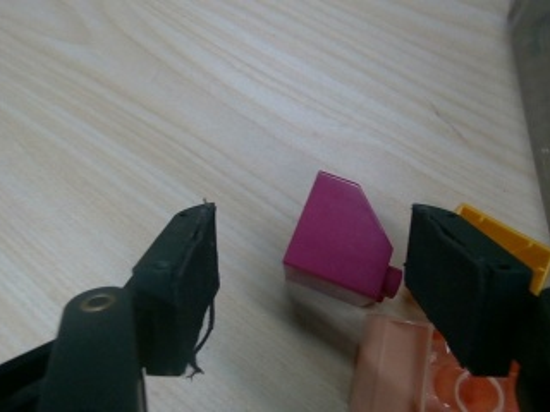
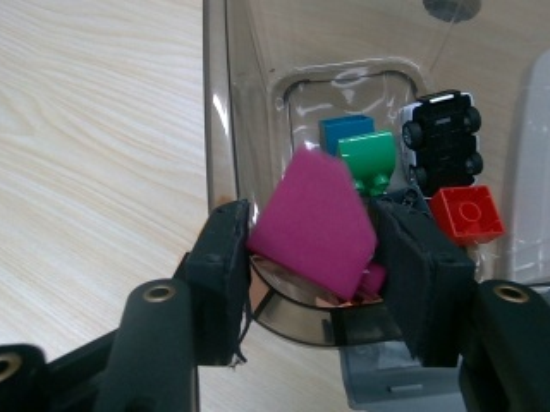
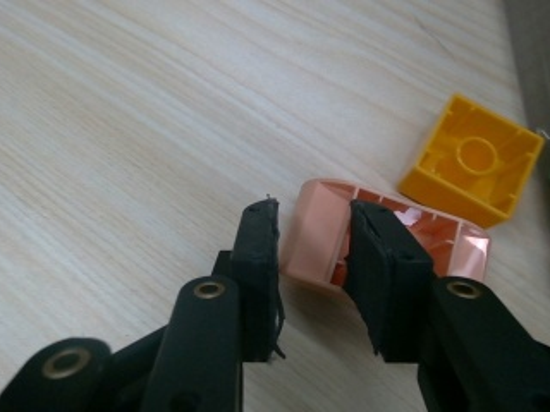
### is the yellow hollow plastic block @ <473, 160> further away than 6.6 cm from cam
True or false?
True.

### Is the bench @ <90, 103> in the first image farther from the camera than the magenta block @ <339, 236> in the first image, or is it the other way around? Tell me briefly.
The bench, I'd say.

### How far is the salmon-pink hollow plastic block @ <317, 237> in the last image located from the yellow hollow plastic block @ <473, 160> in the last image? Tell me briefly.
6.4 cm

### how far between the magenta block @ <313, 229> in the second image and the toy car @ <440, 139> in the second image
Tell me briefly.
Just about 16.5 cm.

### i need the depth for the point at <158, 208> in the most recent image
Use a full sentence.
The camera is 13.2 cm from the point at <158, 208> in the most recent image.

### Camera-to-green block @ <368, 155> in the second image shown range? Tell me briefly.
Roughly 21.4 cm.

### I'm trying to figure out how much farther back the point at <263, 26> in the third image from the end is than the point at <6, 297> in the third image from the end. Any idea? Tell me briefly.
3.7 cm.

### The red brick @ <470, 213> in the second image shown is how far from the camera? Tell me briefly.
It's 22.0 cm away.

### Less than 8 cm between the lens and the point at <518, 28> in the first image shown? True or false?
False.

